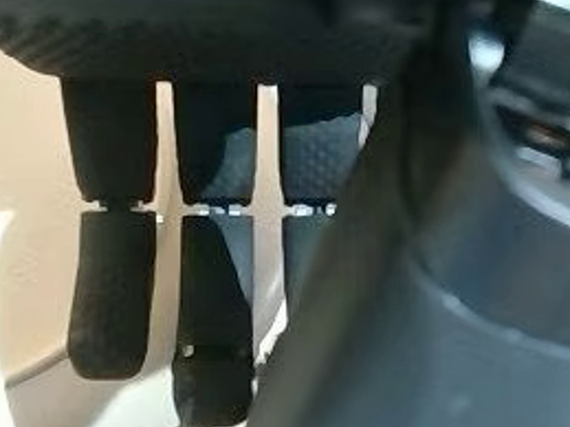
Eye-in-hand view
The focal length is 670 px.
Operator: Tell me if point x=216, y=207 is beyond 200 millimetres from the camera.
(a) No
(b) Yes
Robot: a
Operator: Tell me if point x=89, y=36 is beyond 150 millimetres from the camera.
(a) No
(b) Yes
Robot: a
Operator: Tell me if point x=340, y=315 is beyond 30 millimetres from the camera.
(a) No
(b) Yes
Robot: b
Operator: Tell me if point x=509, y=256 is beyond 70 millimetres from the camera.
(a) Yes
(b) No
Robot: b
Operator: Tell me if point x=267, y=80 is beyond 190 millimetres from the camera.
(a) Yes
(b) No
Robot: b
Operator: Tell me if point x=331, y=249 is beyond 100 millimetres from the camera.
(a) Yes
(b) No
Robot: b
